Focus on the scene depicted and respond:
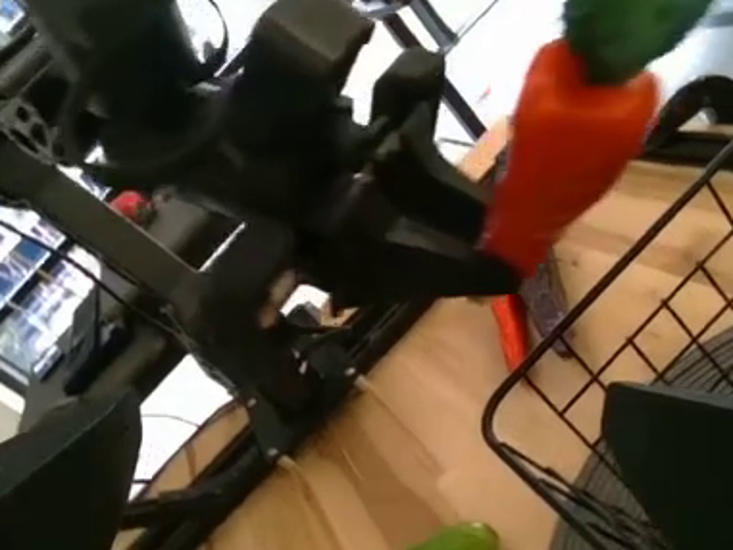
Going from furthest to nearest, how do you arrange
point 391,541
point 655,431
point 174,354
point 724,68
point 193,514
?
point 724,68, point 174,354, point 193,514, point 391,541, point 655,431

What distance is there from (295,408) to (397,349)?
11.6cm

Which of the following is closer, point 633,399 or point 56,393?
point 633,399

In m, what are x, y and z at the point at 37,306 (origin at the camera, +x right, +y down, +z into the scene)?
(-1.785, 0.171, 3.228)

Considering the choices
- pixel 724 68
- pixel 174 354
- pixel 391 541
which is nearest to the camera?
pixel 391 541

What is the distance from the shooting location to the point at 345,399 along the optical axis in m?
0.61

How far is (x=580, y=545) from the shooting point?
0.36 meters

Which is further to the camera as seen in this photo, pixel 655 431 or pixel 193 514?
pixel 193 514

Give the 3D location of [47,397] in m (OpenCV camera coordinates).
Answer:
(-0.553, 0.211, 1.024)

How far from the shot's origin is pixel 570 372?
454mm

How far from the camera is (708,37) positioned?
2.37 m

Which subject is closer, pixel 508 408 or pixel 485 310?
pixel 508 408

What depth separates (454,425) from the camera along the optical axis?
1.600ft

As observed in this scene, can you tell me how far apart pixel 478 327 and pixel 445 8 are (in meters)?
3.35

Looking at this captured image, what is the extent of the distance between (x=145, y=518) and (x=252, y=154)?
17.55 inches

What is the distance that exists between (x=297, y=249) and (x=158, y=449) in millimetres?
646

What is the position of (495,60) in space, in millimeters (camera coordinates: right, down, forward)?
(677, -1138, 3427)

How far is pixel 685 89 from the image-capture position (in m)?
0.53

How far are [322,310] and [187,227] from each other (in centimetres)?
32.7

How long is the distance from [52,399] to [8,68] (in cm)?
75.7

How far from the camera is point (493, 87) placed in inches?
127.66

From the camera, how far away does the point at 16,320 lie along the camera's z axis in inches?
125.26

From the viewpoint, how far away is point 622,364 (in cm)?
42.8
